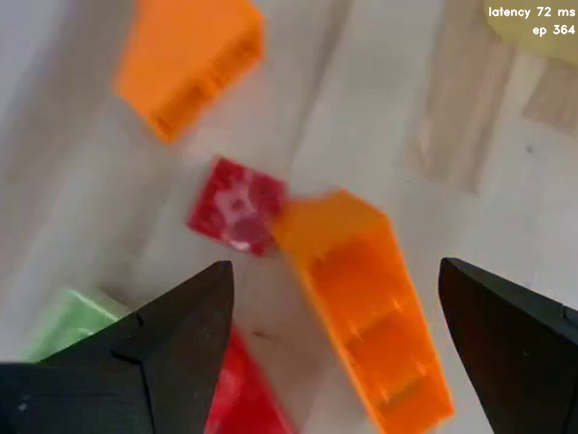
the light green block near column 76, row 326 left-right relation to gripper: Left.
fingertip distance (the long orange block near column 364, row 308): 2.2 cm.
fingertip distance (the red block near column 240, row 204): 6.2 cm.
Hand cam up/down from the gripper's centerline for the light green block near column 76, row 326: Down.
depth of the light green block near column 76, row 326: 13.9 cm.
